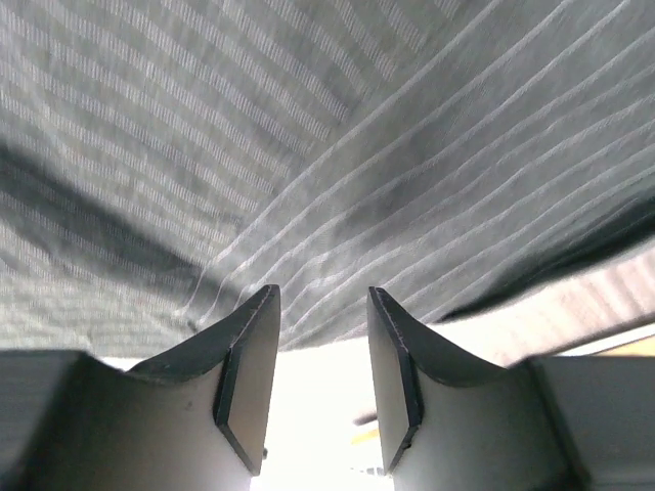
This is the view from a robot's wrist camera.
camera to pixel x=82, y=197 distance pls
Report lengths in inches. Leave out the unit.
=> 6.4
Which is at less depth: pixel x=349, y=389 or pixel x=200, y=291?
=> pixel x=200, y=291
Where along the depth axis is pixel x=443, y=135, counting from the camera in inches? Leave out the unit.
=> 5.4
